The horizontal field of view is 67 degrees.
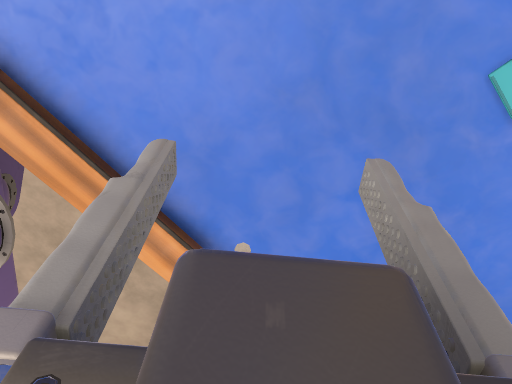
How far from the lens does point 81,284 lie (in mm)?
87

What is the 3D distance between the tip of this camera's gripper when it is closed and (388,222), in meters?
0.059

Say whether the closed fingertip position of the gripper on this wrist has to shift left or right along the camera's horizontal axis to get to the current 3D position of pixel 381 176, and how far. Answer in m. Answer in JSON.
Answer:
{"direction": "right", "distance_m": 0.043}

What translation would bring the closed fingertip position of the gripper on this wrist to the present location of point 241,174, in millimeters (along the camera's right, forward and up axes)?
(-23, 288, 10)

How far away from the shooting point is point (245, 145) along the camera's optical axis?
1.435ft

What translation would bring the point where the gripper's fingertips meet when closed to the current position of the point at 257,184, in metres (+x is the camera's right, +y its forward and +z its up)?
(-0.004, 0.294, -0.002)

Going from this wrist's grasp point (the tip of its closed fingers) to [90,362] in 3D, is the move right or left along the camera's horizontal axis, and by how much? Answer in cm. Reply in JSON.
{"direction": "left", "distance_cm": 3.1}

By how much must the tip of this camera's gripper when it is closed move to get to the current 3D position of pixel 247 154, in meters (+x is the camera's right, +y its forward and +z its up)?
(-0.016, 0.275, 0.032)

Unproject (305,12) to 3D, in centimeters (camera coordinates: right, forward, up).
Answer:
(4.7, 36.6, 17.1)

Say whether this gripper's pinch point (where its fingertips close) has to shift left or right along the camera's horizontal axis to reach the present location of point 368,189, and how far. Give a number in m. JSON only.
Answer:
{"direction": "right", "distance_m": 0.040}

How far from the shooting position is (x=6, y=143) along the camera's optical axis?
1.363 feet

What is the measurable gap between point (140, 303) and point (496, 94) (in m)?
1.539

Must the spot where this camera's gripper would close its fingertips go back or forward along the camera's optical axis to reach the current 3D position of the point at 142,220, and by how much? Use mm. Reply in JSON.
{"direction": "back", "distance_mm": 45}

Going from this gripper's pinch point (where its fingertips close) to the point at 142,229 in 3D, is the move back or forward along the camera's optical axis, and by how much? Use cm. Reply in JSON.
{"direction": "back", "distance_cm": 4.5}

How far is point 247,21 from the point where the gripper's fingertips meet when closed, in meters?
0.255

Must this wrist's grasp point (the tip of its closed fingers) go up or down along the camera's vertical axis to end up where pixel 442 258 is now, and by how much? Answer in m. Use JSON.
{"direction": "down", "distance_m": 0.029}

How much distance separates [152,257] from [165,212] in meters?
0.060

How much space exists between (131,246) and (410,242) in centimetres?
8.1

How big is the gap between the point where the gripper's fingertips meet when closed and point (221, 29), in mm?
258

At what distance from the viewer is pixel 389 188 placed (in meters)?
0.141
